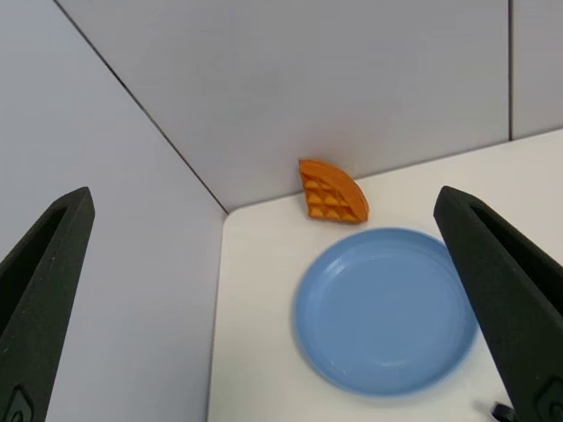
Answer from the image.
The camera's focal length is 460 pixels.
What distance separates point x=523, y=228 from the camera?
~54.1 centimeters

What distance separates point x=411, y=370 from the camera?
~48.5 centimeters

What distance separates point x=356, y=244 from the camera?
~59.1 centimeters

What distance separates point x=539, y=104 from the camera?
~56.2 centimeters

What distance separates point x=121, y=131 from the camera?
~50.2 centimeters

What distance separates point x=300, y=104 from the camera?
~55.6 centimeters

